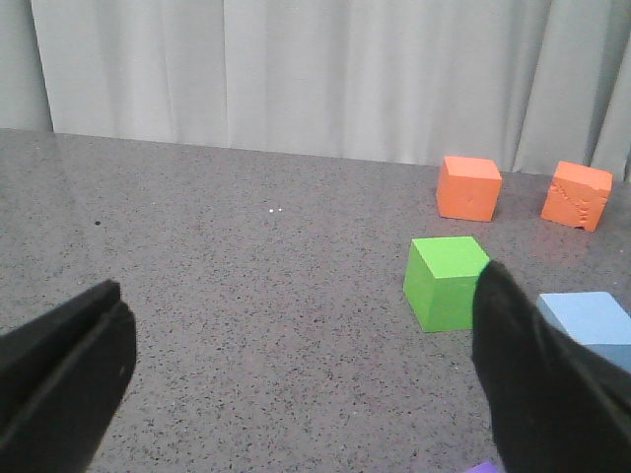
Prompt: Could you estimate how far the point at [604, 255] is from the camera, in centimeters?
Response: Approximately 55.4cm.

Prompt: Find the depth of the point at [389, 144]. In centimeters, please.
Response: Approximately 74.4cm.

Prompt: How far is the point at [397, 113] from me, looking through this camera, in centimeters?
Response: Approximately 71.9cm.

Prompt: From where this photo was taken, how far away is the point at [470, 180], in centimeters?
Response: Approximately 57.9cm.

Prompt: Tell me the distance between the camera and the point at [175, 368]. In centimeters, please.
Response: Approximately 38.7cm.

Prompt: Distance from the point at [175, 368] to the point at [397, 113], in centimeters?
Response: Approximately 48.9cm.

